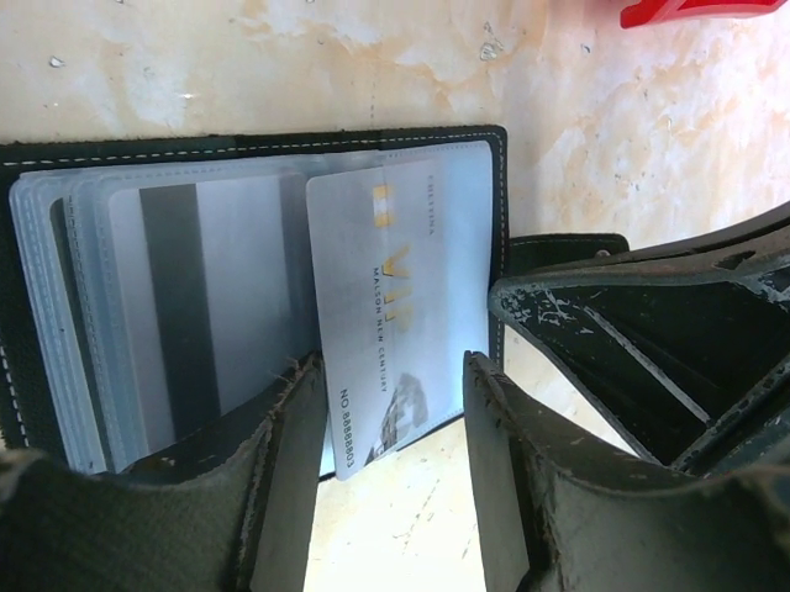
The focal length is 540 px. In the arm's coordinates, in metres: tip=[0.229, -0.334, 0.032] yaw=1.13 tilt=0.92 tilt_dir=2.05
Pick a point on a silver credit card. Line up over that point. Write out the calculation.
Silver credit card: pixel (391, 308)
Going straight down, the gripper lands at: (375, 358)
Offset right in the image ≈ 0.007 m
Offset up in the image ≈ 0.013 m
Image right, in the arm's axes = (cos(yaw), sin(yaw)) = (cos(1.13), sin(1.13)) = (0.427, 0.904)
Image up, in the arm's axes = (-sin(yaw), cos(yaw)) = (-0.904, 0.427)
Move = offset right * image right + offset up * image up = 0.007 * (0.427, 0.904) + 0.013 * (-0.904, 0.427) = (-0.009, 0.012) m
New position = tip + move = (0.229, -0.334) + (-0.009, 0.012) = (0.220, -0.322) m
Length of the move = sqrt((-0.009)^2 + 0.012^2) = 0.015 m
Lined up before moving (within 0.02 m)? 0.015 < 0.02, so yes
